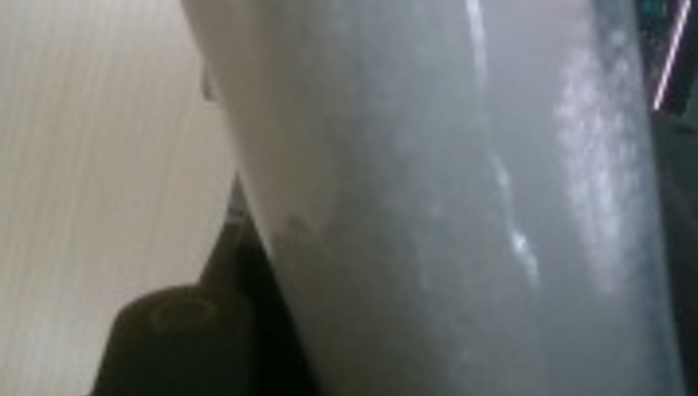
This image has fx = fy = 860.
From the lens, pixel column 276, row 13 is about 6.2 cm away.
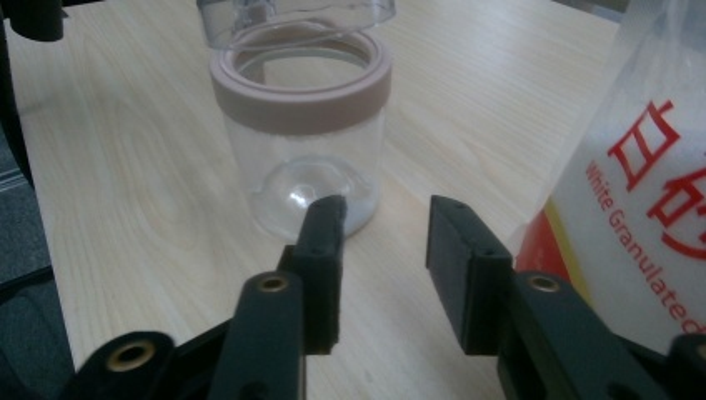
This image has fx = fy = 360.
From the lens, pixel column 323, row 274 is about 7.1 cm away.
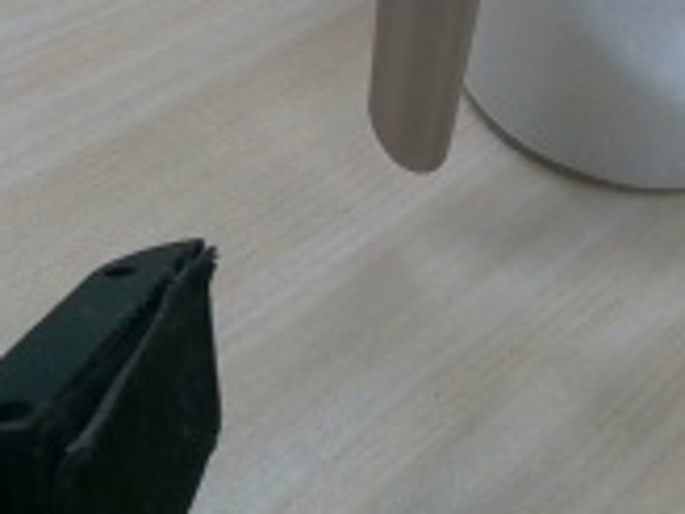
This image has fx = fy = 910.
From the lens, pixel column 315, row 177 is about 17.9 cm away.
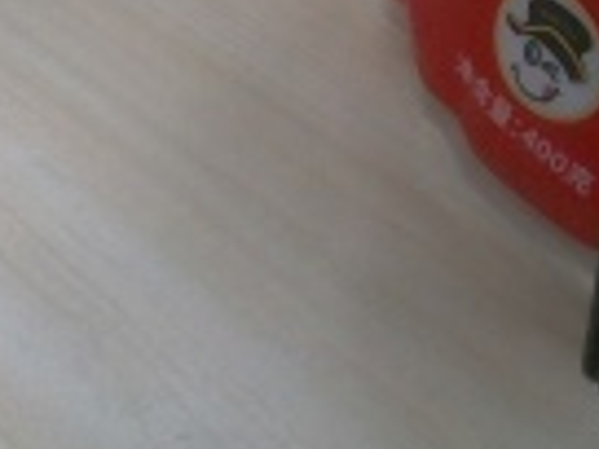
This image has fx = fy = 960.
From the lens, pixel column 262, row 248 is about 16.7 cm away.
